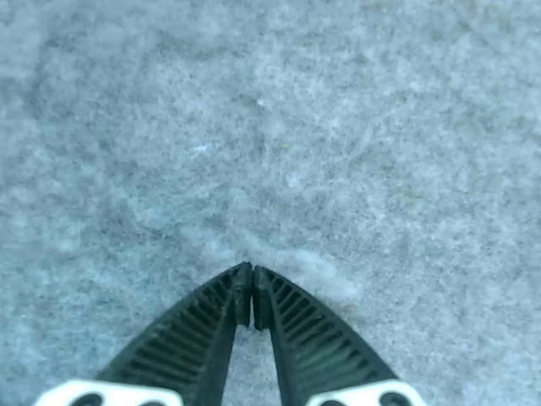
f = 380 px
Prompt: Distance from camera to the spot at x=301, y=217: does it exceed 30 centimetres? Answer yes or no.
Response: no

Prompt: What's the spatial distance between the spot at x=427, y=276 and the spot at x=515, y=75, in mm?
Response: 85 millimetres

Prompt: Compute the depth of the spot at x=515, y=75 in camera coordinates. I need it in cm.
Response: 14.6 centimetres

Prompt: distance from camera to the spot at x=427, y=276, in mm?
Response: 135 millimetres

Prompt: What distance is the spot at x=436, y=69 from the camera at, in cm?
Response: 14.5 centimetres

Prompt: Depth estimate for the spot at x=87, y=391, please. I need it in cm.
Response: 7.1 centimetres

